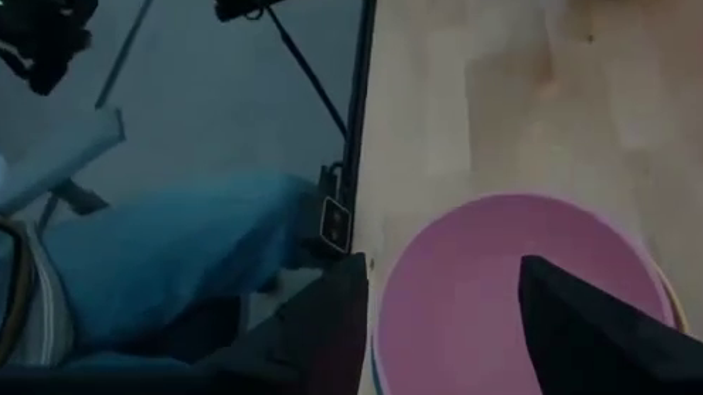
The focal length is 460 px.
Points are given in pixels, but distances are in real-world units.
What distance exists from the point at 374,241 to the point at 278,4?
0.494 m

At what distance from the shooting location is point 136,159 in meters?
2.017

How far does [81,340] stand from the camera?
0.694 meters

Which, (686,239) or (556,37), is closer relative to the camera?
(686,239)

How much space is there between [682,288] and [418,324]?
0.184 meters

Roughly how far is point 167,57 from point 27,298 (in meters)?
1.924

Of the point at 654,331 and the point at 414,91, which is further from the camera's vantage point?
the point at 414,91

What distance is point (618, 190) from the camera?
34.8 cm

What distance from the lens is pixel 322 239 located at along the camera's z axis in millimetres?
407

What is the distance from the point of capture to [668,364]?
0.175 feet

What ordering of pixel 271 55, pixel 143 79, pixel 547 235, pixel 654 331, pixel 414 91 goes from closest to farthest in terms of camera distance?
pixel 654 331, pixel 547 235, pixel 414 91, pixel 271 55, pixel 143 79

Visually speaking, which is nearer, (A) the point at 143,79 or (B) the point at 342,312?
(B) the point at 342,312

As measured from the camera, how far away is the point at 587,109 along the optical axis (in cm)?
39.3

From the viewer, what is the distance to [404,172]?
45.5cm

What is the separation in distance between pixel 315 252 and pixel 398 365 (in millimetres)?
153

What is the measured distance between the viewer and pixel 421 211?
1.389ft

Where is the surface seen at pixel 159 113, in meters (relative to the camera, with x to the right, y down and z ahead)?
(-0.840, -0.368, 2.106)

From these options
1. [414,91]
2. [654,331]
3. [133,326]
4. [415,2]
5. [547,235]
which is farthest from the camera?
[133,326]

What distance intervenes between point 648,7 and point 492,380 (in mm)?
375

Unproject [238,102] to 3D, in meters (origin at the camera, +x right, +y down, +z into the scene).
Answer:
(-0.444, -0.378, 1.880)

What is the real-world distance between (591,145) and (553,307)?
0.348m

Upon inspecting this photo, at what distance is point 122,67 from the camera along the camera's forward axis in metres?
2.487

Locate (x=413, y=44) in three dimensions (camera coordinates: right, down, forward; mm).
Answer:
(73, -180, 538)
